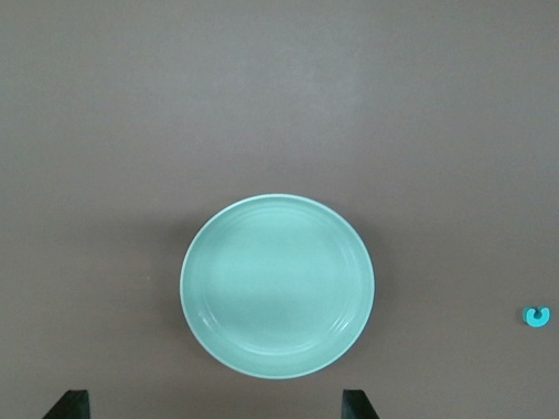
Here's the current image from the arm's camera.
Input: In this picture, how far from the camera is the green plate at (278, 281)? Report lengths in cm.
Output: 45.7 centimeters.
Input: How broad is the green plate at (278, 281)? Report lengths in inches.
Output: 7.8 inches.
